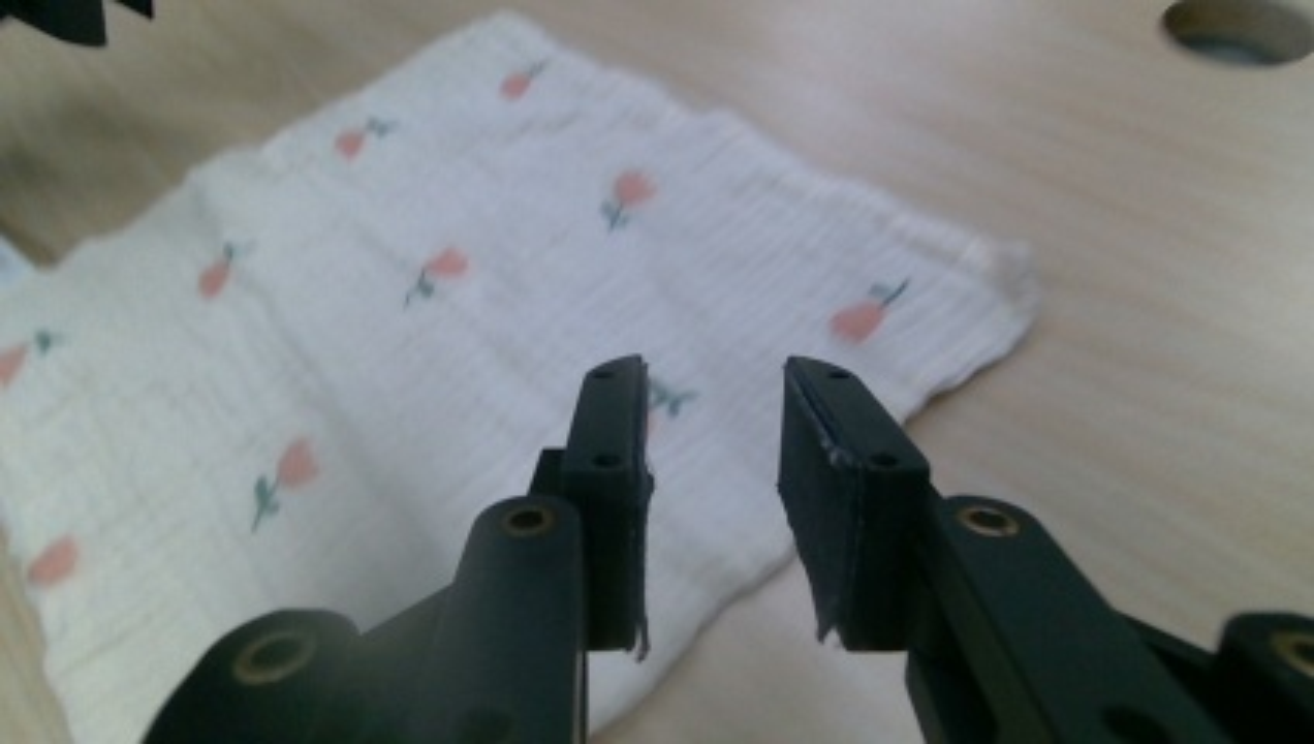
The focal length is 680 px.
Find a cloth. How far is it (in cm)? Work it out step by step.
Location: (466, 358)
Endpoints: (44, 636), (886, 194)
Apparent size = √((886 - 44)² + (636 - 194)²) = 951 px
Real size ≈ 29.3 cm
Distance from the camera = focal length × real size / apparent size = 680 × 29.3 / 951 = 21.0 cm
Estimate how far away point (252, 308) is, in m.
0.252
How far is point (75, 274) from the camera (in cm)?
27.9
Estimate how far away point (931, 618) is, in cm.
7.0
